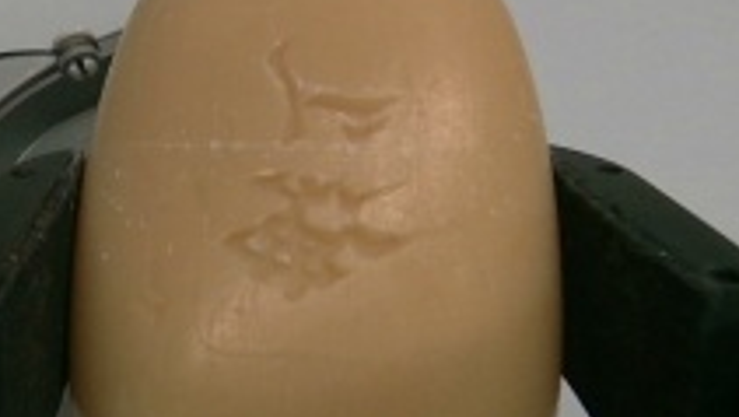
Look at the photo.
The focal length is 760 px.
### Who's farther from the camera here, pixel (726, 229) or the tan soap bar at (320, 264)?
Pixel (726, 229)

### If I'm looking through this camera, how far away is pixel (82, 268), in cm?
8.1 cm

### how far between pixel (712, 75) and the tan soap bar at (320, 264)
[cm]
21.4 cm

